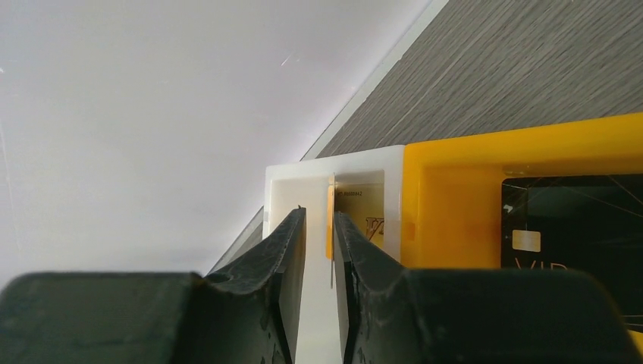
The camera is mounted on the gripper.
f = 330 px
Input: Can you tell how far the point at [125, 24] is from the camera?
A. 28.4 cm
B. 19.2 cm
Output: B.
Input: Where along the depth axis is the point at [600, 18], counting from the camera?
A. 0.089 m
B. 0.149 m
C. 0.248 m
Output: B.
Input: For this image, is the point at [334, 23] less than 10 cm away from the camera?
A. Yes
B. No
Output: B.
